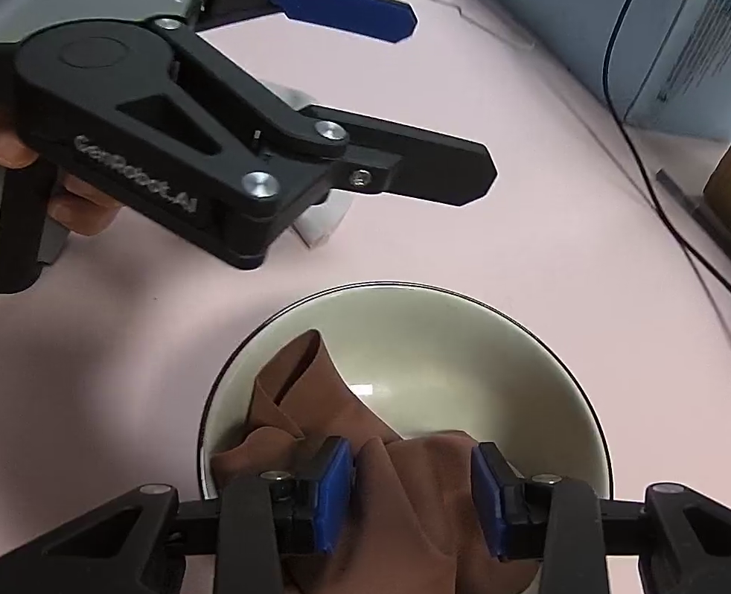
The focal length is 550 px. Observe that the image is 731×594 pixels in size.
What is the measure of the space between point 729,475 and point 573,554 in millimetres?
208

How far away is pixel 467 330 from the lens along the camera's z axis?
0.594ft

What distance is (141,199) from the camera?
104 mm

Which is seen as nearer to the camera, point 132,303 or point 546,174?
point 132,303

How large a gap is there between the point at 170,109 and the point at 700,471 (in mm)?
248

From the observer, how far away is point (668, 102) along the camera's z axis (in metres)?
0.38

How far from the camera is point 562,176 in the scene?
335 millimetres

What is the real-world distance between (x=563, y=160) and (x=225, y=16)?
0.25 m

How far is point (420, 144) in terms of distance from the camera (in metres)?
0.12

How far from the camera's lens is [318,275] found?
0.25 metres

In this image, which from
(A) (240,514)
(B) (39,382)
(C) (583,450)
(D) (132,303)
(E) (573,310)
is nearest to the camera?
(A) (240,514)

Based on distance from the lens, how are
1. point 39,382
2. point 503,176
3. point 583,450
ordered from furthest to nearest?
point 503,176, point 39,382, point 583,450

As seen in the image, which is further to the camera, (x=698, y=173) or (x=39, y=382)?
(x=698, y=173)

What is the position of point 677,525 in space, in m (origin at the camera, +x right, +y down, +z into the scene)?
(0.046, 0.034, 0.068)

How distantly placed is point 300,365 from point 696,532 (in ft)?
0.39

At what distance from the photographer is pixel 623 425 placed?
0.725ft

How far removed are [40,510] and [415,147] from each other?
166 mm

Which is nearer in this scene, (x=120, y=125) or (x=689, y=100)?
(x=120, y=125)

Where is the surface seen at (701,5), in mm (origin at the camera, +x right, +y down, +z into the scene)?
(239, -218, 311)

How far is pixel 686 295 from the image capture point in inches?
11.21

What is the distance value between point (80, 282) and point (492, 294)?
0.616ft

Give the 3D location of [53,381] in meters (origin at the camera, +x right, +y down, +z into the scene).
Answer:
(-0.121, 0.031, 0.189)

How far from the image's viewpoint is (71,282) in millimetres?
219
